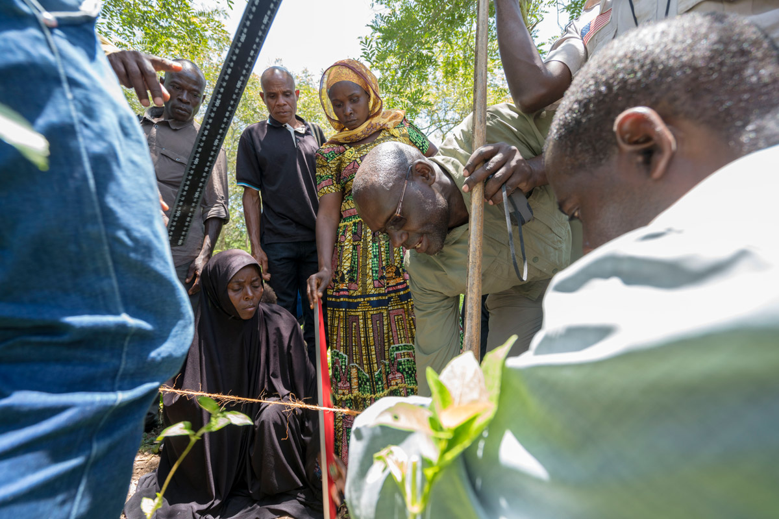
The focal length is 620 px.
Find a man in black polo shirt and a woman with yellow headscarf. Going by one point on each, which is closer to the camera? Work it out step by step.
Man in black polo shirt: pixel (282, 193), depth: about 260.9 cm
Woman with yellow headscarf: pixel (358, 252), depth: about 229.4 cm
Compare the depths: 229.4 < 260.9
Answer: woman with yellow headscarf
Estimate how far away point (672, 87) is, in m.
0.967
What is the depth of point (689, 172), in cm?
93.2
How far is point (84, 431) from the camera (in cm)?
93.6
